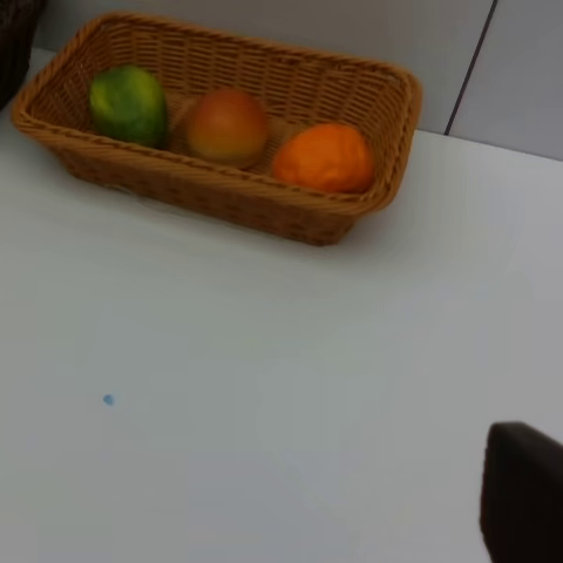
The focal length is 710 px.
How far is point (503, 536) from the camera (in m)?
0.112
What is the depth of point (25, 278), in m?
0.497
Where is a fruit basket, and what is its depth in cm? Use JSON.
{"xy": [306, 87], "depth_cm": 59.0}
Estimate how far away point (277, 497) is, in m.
0.400
